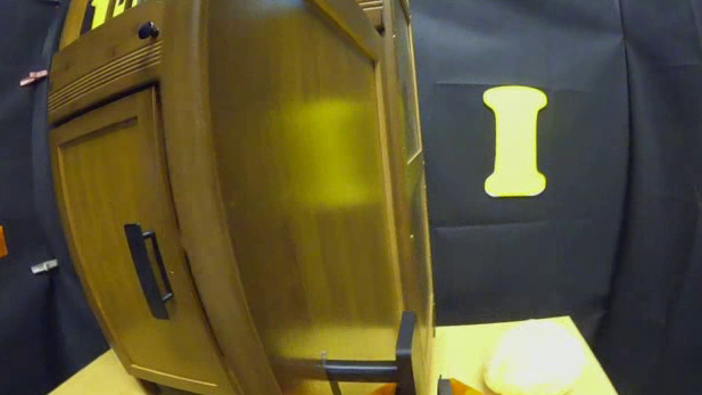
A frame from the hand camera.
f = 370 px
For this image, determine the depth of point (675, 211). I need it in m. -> ~0.649 meters
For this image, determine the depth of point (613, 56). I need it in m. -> ~0.778 meters
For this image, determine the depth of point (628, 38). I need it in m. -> ~0.741 meters
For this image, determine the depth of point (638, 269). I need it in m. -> ~0.790 meters
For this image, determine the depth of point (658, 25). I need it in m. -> ~0.610 meters
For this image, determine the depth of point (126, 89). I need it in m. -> ~0.394 meters
